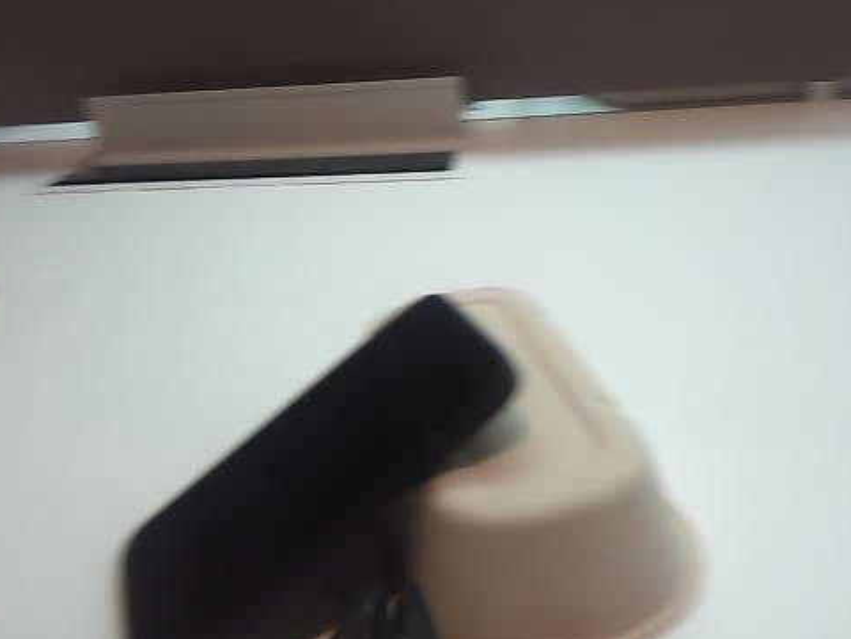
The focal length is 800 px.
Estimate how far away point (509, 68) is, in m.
0.754
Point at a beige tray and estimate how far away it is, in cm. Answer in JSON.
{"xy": [557, 522], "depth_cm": 26.4}
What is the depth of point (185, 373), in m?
0.441
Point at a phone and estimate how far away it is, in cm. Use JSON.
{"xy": [309, 494], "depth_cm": 27.7}
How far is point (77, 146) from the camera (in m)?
0.851
